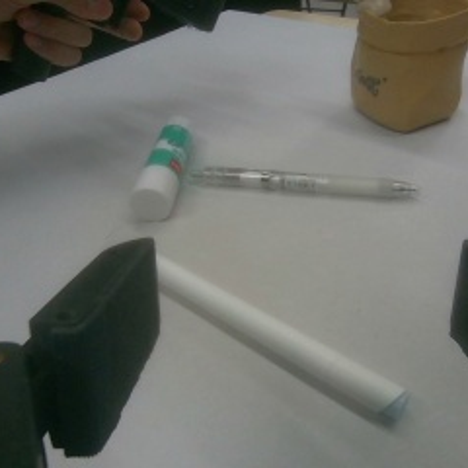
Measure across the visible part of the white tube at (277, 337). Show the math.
True size ≈ 1.3 cm
Endpoints: (270, 351), (285, 324)
Apparent size = √((285 - 270)² + (351 - 324)²) = 31 px
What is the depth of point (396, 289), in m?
0.204
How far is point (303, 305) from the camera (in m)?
0.204
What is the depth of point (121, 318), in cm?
7.7
